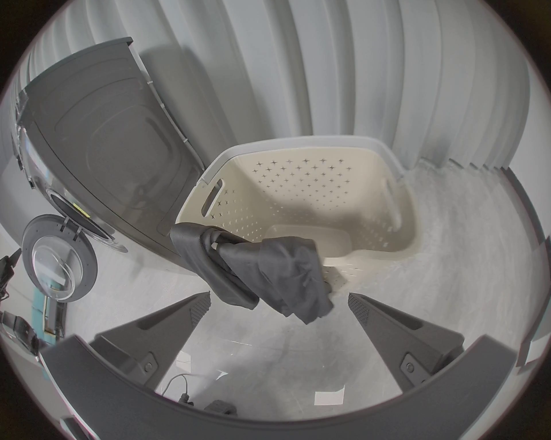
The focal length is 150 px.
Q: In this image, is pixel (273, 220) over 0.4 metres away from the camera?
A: Yep
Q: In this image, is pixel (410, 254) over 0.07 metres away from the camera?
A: Yep
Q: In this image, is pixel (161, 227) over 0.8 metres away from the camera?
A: Nope
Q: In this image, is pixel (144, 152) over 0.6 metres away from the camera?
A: Nope
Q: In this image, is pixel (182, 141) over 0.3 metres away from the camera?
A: Yep
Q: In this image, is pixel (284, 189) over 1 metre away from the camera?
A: Nope
